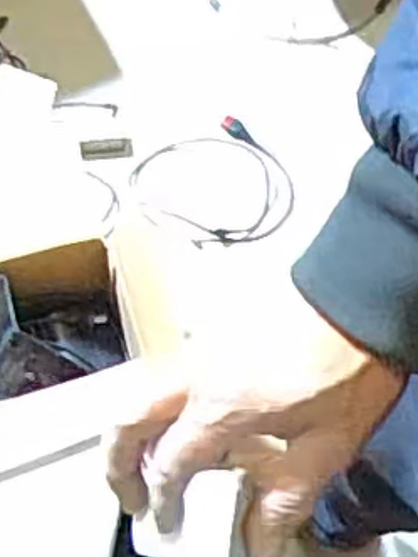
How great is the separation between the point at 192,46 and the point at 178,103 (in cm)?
11.7

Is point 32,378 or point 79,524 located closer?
point 79,524

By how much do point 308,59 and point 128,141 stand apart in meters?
0.336

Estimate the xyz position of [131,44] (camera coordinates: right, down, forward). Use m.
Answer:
(-0.125, -0.375, 1.543)

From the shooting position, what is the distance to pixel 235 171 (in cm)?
147.6

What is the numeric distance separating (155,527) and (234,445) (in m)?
0.077

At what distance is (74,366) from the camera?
1.106m

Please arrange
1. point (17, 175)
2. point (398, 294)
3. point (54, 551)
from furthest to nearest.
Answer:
point (17, 175) → point (54, 551) → point (398, 294)

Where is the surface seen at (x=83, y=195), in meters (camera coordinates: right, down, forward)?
(-0.189, -0.123, 1.414)

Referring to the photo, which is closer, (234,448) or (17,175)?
(234,448)

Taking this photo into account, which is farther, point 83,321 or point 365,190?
point 83,321

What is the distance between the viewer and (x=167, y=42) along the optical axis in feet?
5.106

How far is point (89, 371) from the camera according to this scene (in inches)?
44.08

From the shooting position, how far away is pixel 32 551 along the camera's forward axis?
0.663 m

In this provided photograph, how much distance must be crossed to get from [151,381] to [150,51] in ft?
2.166

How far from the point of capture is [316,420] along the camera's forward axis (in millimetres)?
402

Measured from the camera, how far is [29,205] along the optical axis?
1.290m

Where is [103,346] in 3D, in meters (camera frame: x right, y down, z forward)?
(-0.136, 0.088, 1.206)

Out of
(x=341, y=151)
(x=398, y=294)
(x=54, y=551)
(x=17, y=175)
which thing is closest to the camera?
(x=398, y=294)

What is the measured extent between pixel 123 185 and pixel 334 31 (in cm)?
45.4

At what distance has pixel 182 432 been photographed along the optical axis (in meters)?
0.409

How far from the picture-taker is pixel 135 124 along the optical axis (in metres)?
1.474

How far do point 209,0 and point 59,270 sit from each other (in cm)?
68.0
